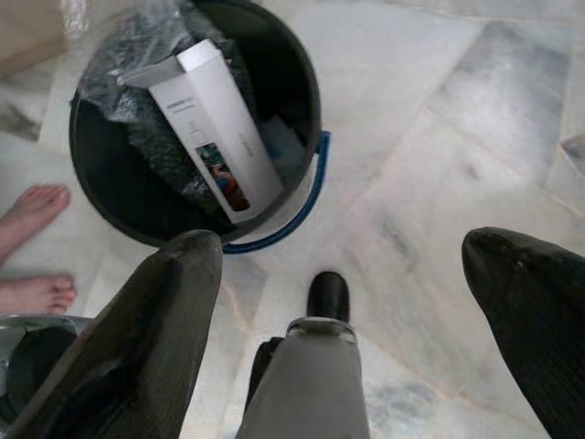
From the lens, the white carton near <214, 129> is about 50 cm away.
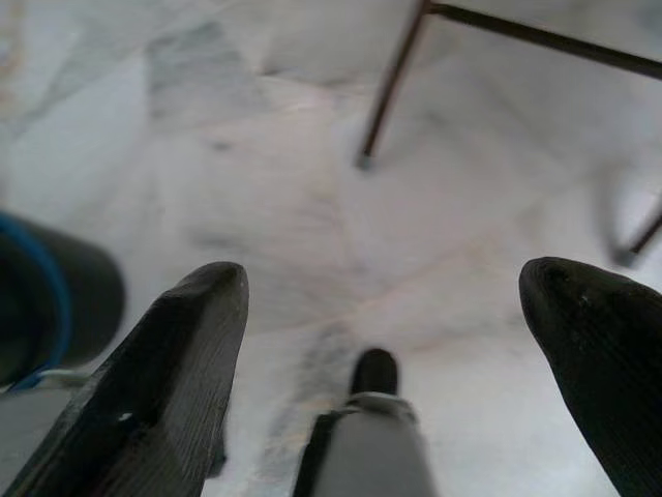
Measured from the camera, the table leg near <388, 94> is 60 cm away.
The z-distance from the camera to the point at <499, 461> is 57 cm.
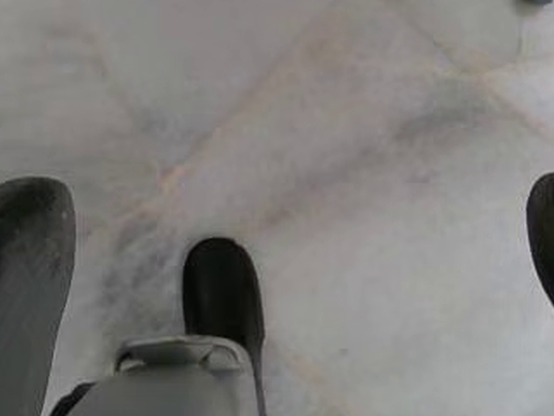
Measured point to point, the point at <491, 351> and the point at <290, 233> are 20 cm apart.
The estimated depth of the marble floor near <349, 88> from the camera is 65 cm.
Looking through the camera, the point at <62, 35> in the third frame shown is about 65 cm away.
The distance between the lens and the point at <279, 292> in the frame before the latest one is 66 cm.
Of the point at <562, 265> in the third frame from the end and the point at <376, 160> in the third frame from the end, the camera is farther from the point at <376, 160> in the third frame from the end.
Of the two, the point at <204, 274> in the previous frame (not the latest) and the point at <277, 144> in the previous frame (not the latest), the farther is the point at <277, 144> in the previous frame (not the latest).
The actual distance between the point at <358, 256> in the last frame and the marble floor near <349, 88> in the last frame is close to 15 cm.
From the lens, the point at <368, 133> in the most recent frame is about 65 cm away.
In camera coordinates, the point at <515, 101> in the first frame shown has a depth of 61 cm.
